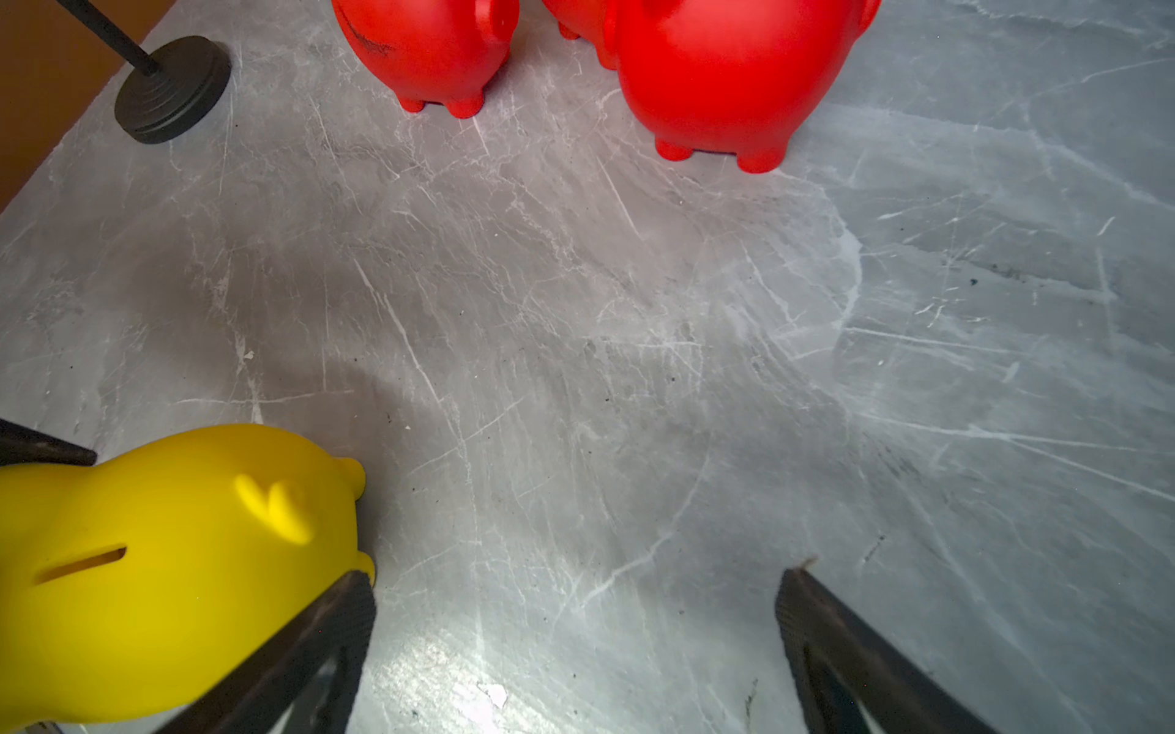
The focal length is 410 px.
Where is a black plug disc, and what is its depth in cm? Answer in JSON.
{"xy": [161, 103], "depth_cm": 37.3}
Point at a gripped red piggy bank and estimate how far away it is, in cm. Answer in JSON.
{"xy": [434, 47], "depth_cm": 24.8}
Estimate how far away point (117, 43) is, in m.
0.356
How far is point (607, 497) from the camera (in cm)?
19.9
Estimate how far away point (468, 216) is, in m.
0.274
